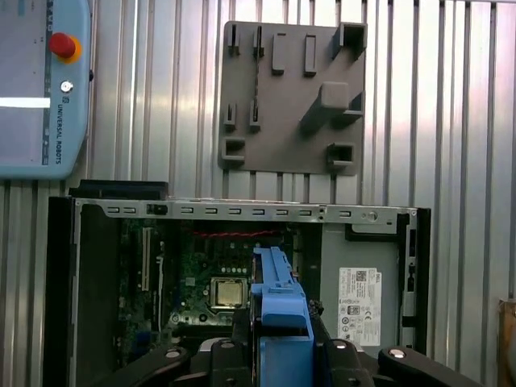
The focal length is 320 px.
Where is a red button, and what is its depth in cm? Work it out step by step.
Pixel: (61, 44)
Opposite edges: (57, 55), (67, 35)
Apparent size = sqrt((67 - 57)^2 + (55 - 35)^2) = 22 px
Physical size: about 2.9 cm
Depth = focal length * physical size / apparent size = 320 * 2.9 / 22 = 42.2 cm
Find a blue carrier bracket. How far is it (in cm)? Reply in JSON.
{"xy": [285, 354], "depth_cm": 12.4}
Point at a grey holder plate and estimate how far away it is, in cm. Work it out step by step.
Pixel: (293, 94)
Opposite edges: (289, 172), (295, 25)
Apparent size = sqrt((295 - 289)^2 + (172 - 25)^2) = 147 px
Physical size: about 21.4 cm
Depth = focal length * physical size / apparent size = 320 * 21.4 / 147 = 46.6 cm
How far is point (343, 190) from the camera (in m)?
0.47
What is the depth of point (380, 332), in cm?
31.4
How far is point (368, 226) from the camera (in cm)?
30.3
